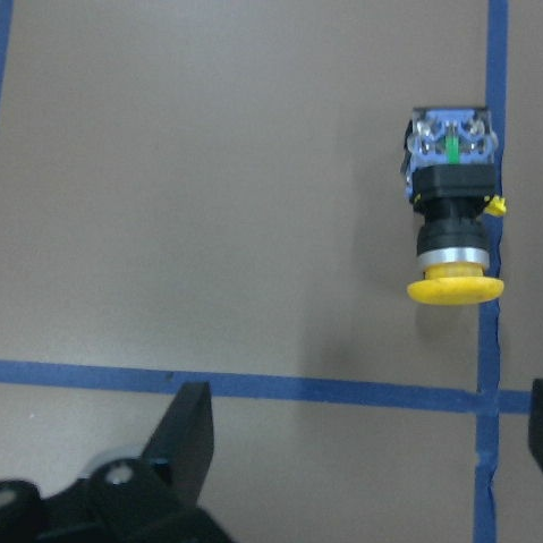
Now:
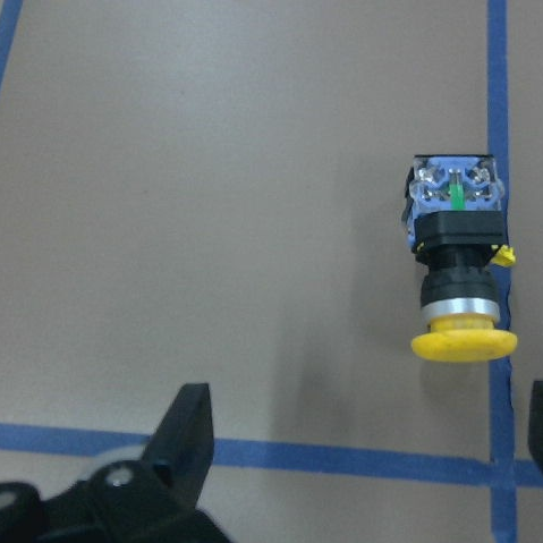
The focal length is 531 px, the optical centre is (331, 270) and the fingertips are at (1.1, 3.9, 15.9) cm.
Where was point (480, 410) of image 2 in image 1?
[469, 347]
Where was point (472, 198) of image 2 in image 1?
[467, 151]
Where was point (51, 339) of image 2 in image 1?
[78, 288]
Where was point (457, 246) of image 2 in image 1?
[451, 198]
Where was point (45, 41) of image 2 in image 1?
out of view
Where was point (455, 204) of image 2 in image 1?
[450, 157]
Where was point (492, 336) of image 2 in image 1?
[481, 282]
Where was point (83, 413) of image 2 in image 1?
[112, 352]
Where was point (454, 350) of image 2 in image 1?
[446, 295]
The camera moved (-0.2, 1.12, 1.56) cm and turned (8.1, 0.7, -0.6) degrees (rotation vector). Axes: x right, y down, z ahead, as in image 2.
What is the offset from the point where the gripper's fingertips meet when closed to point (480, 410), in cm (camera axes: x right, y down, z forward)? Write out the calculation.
In image 1: (469, 347)
Lens distortion: small
Corrected for the turn = (469, 347) rotated by (-8.1, -0.7, 0.6) degrees = (465, 427)
Parallax in y = 427 − 410 = 17 px
Pixels from centre = 427 − 270 = 157 px
Depth = (focal length × move down − pixels from centre × move ahead) ÷ parallax = (531 × 1.12 − 157 × 1.56) ÷ 17 = (594.72 − 244.92) ÷ 17 = 349.8 ÷ 17 = 20.6 cm
Right of the camera = (x − centre x) × depth ÷ focal length = (480 − 331) × 20.6 ÷ 531 = 5.8 cm
Down from the camera = (y − centre y) × depth ÷ focal length = (410 − 270) × 20.6 ÷ 531 = 5.4 cm
Offset = (right, down, depth) − fingertips = (5.8, 5.4, 20.6) − (1.1, 3.9, 15.9) = (4.7, 1.5, 4.7) cm
Between the fingers? no
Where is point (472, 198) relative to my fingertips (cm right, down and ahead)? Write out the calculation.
In image 1: (467, 151)
Lens distortion: small
Corrected for the turn = (467, 151) rotated by (-8.1, -0.7, 0.6) degrees = (458, 230)
Parallax in y = 230 − 198 = 32 px
Pixels from centre = 230 − 270 = -40 px
Depth = (focal length × move down − pixels from centre × move ahead) ÷ parallax = (531 × 1.12 − (-40) × 1.56) ÷ 32 = (594.72 − (-62.4)) ÷ 32 = 657.12 ÷ 32 = 20.5 cm
Right of the camera = (x − centre x) × depth ÷ focal length = (472 − 331) × 20.5 ÷ 531 = 5.4 cm
Down from the camera = (y − centre y) × depth ÷ focal length = (198 − 270) × 20.5 ÷ 531 = -2.8 cm
Offset = (right, down, depth) − fingertips = (5.4, -2.8, 20.5) − (1.1, 3.9, 15.9) = (4.3, -6.7, 4.6) cm
Between the fingers? no
